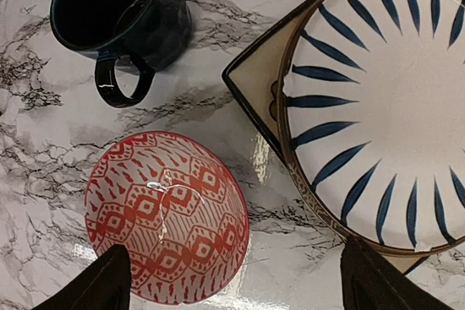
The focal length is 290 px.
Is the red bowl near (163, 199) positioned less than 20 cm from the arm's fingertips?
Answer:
yep
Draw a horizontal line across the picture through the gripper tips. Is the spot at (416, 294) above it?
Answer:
nope
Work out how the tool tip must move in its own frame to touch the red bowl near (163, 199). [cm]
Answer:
left: 5.3; down: 7.0; forward: 10.7
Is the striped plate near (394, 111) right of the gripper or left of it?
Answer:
right
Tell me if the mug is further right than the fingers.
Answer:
nope
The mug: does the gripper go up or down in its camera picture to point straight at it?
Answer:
up
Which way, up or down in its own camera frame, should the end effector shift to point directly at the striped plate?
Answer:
up
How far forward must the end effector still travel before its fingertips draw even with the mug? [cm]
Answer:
19.4
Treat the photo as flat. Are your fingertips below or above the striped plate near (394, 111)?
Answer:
below
